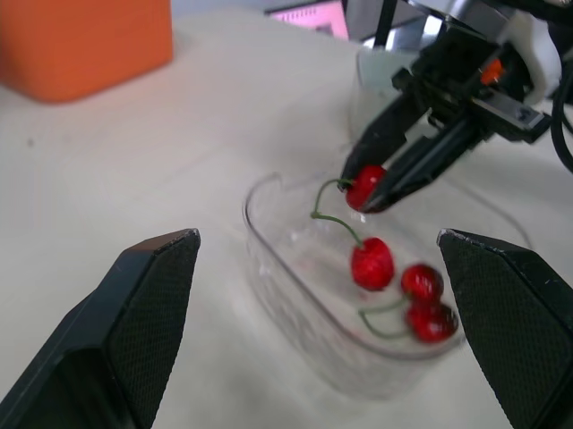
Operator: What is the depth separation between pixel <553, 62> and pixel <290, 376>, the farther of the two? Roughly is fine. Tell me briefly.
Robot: Just about 38 mm.
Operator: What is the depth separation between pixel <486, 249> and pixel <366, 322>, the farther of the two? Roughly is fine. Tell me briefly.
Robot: Just about 169 mm.
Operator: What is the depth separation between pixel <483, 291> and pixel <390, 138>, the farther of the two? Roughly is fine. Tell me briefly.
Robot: Just about 138 mm.
